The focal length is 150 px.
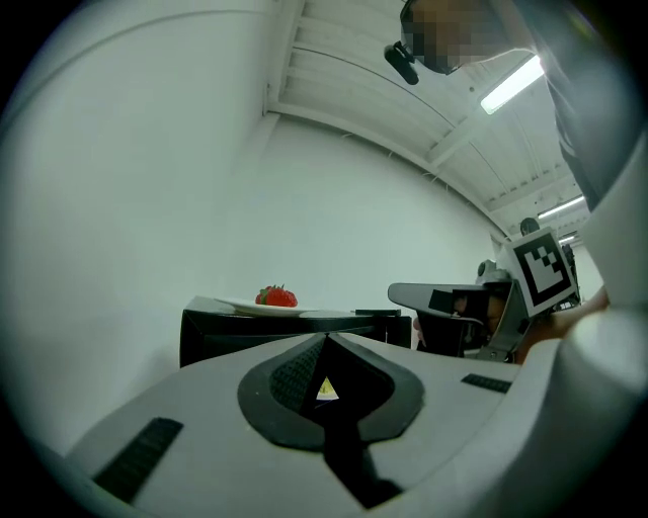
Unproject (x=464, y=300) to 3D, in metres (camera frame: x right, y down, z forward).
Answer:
(0.125, 0.038, 0.105)

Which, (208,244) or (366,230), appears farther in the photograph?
(366,230)

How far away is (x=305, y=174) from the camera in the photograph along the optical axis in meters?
1.09

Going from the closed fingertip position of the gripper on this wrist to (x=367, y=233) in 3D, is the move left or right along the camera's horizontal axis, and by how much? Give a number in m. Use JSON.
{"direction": "right", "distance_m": 0.315}

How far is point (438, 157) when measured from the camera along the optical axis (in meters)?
1.27

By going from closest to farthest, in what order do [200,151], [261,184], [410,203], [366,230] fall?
[200,151] < [261,184] < [366,230] < [410,203]

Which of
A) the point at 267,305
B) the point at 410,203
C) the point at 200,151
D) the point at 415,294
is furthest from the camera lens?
the point at 410,203

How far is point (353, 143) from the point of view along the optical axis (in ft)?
4.35

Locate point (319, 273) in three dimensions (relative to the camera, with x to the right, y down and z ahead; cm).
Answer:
(-3.2, 9.9, 96.5)

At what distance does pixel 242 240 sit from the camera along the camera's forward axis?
0.86 metres

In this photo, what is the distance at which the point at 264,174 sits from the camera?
992mm

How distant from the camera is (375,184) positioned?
4.150ft

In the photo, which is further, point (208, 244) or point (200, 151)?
point (208, 244)

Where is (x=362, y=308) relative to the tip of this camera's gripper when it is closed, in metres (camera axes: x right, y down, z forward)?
(0.254, 0.289, 0.886)

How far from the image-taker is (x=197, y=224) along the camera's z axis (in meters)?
0.62

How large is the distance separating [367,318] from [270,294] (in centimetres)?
19.8

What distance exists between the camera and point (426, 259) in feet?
4.13

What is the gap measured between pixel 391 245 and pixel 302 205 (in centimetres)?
75.7

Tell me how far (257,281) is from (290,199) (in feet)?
1.94

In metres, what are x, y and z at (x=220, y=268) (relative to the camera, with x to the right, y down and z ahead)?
(-0.594, 0.060, 0.771)

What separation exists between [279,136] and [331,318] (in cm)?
152.0

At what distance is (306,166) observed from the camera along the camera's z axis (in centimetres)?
110.6

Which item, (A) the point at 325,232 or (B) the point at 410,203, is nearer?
(A) the point at 325,232

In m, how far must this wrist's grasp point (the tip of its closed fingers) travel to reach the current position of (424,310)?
0.09

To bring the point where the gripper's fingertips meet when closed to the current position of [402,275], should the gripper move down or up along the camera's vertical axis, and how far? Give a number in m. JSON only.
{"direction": "down", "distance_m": 0.088}

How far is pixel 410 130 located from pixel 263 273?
1.97m

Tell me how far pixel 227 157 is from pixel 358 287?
1.20m
